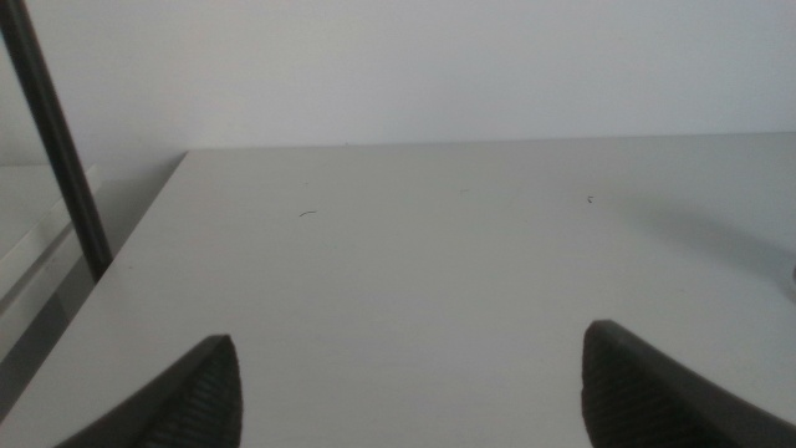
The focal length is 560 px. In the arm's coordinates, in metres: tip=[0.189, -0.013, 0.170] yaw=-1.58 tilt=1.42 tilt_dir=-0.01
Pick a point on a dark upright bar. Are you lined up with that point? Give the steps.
Dark upright bar: pixel (56, 144)
Where the gripper would land if lowered straight down: below the image
Offset right in the image: about -0.246 m
Offset up in the image: about 0.293 m
Image right, in the arm's axes = (cos(yaw), sin(yaw)) = (cos(-1.58), sin(-1.58)) = (-0.009, -1.000)
Image up, in the arm's axes = (-sin(yaw), cos(yaw)) = (1.000, -0.009)
Move = offset right * image right + offset up * image up = -0.246 * (-0.009, -1.000) + 0.293 * (1.000, -0.009) = (0.295, 0.243) m
Goal = tip + move = (0.189, -0.013) + (0.295, 0.243) = (0.484, 0.230) m
Distance to move = sqrt(0.295^2 + 0.243^2) = 0.382 m
Lined up (within 0.02 m)? 0.382 >= 0.02, so no
